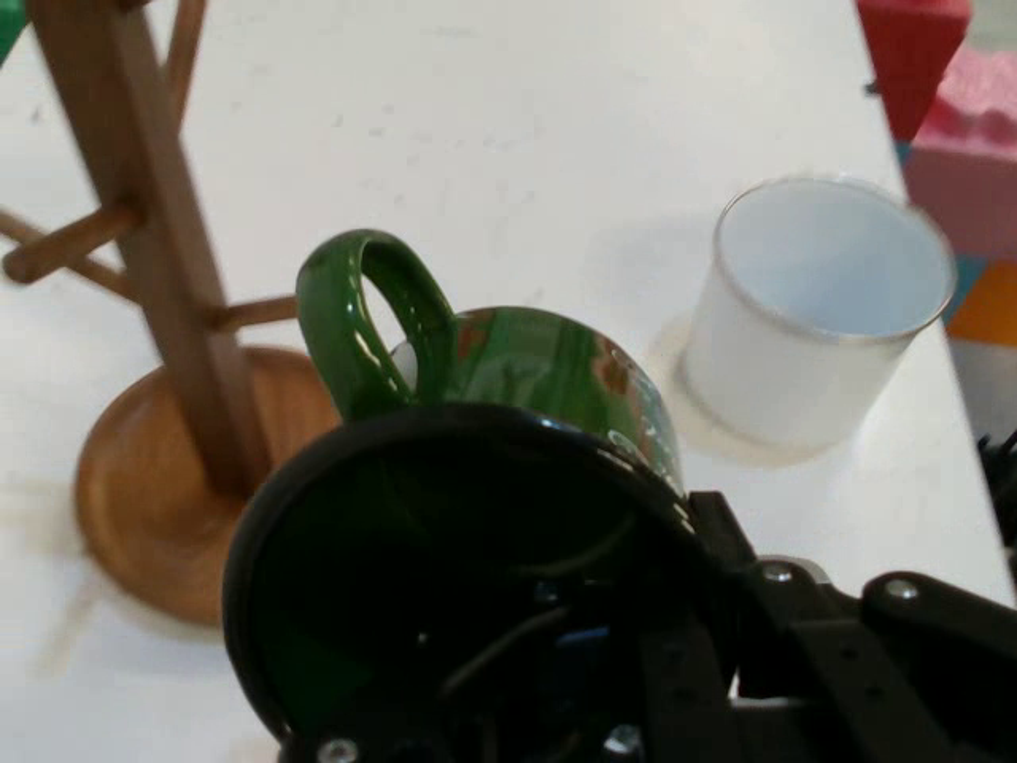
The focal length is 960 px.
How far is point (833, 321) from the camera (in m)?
0.490
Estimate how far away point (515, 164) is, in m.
0.621
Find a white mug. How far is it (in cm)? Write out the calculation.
Pixel: (831, 271)
Edges: (716, 418), (884, 192)
Size in the image = √((884 − 716)² + (418 − 192)²) = 282 px
Actual size ≈ 13.5 cm
Depth = focal length × actual size ÷ size in the image = 960 × 13.5 ÷ 282 = 46.0 cm
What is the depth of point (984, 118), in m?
1.037
